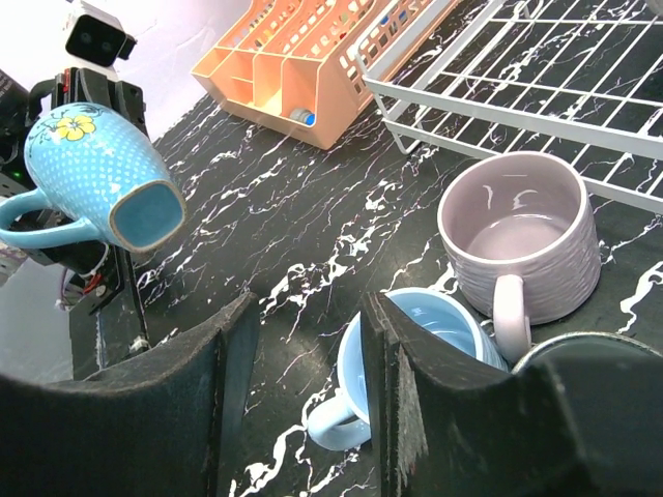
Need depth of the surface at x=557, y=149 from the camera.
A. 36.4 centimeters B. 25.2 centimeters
A
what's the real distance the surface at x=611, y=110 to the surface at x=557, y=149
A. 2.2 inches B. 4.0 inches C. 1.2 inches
A
